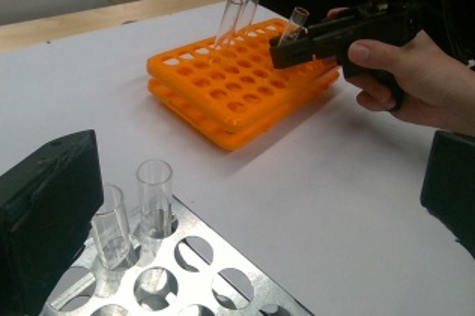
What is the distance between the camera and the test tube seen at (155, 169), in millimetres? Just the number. 144
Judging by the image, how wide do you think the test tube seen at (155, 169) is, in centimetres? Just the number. 1.3
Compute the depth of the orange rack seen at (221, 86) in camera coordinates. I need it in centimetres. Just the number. 31.1
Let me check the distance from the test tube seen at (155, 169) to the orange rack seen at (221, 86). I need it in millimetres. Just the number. 180
